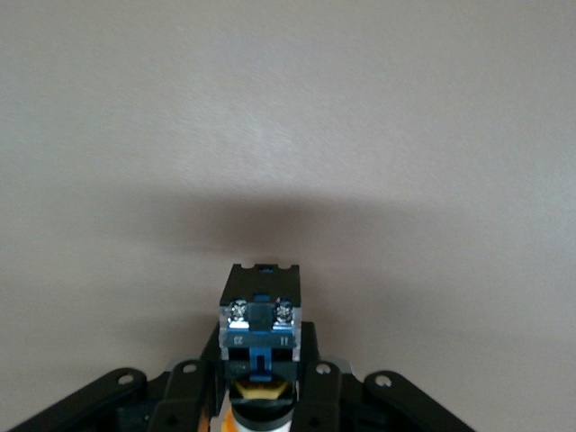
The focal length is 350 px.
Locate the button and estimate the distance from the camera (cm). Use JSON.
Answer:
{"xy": [259, 315], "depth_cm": 12.2}

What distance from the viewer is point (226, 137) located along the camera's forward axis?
180 millimetres

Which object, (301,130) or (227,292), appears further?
(301,130)

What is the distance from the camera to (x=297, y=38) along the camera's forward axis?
0.176 meters

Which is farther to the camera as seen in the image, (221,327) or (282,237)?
(282,237)

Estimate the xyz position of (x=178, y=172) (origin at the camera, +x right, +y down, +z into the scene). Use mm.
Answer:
(-58, -23, 181)

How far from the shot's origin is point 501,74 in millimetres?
180

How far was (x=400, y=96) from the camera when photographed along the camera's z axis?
18.0 cm

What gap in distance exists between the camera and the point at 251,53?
0.577 feet

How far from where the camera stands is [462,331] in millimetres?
194

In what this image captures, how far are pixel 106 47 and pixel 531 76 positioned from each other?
0.219 m

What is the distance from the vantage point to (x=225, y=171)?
18.1cm

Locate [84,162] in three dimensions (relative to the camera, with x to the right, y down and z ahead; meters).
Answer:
(-0.107, -0.028, 0.179)

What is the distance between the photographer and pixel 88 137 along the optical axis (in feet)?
0.584

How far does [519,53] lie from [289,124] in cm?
12.5

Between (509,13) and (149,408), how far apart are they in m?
0.236

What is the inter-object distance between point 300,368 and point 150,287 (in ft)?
0.331
